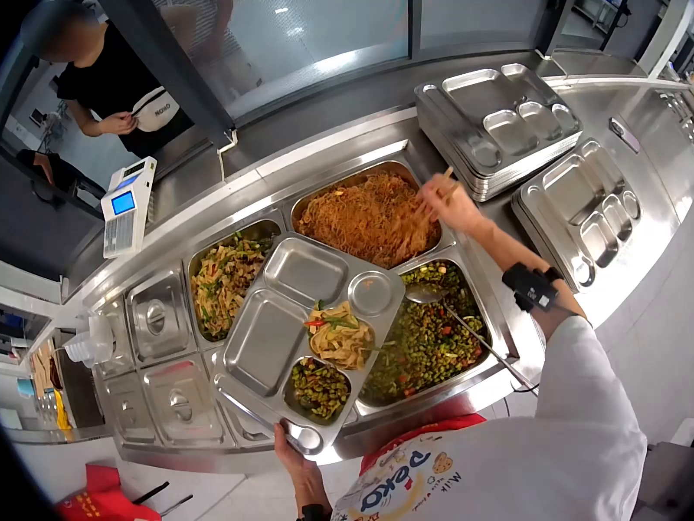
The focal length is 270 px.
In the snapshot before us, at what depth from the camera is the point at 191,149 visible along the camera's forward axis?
591 millimetres

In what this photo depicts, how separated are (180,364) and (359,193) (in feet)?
2.225

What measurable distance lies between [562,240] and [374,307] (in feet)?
1.347

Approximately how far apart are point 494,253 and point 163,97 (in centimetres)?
104.3

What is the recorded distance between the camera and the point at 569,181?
1.447 ft

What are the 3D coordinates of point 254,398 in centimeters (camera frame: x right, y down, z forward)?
(-17.8, 26.0, 43.5)

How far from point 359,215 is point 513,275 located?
14.39 inches

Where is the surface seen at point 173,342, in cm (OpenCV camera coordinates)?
(-50.4, 24.2, 62.5)

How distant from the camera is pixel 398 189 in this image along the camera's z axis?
633 millimetres

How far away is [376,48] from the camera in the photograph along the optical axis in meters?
0.912

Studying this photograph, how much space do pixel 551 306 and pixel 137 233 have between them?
0.887 metres

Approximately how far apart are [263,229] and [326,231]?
21.3 centimetres

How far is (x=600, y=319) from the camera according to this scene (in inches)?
16.54

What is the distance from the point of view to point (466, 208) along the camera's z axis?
0.385 metres

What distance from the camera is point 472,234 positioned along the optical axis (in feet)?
1.259

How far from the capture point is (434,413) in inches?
18.14

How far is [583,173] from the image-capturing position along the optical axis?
1.414 feet

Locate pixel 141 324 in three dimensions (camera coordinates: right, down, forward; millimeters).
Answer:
(-678, 217, 667)
